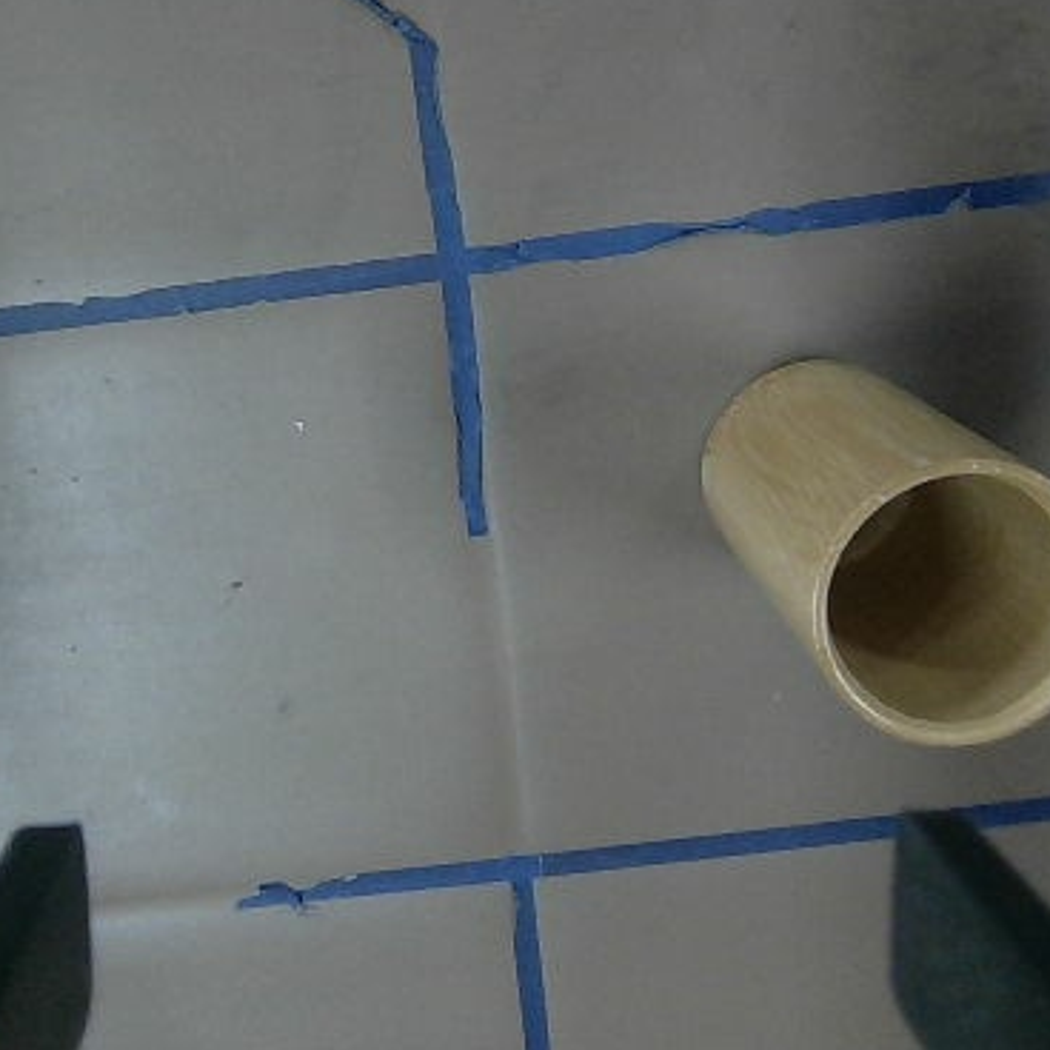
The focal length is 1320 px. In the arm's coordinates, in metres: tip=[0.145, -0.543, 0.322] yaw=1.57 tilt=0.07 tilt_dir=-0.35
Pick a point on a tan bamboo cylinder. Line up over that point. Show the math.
Tan bamboo cylinder: pixel (920, 572)
Spot straight below the gripper: (442, 396)
Offset right in the picture ≈ 0.160 m
Offset up in the picture ≈ -0.057 m
Picture right, in the arm's axes = (cos(yaw), sin(yaw)) = (cos(1.57), sin(1.57)) = (0.001, 1.000)
Picture up, in the arm's axes = (-sin(yaw), cos(yaw)) = (-1.000, 0.001)
Move = offset right * picture right + offset up * picture up = 0.160 * (0.001, 1.000) + (-0.057) * (-1.000, 0.001) = (0.057, 0.160) m
New position = tip + move = (0.145, -0.543) + (0.057, 0.160) = (0.202, -0.383) m
Distance to move = sqrt(0.057^2 + 0.160^2) = 0.170 m
Lined up before the move (within 0.02 m)? 0.170 >= 0.02, so no
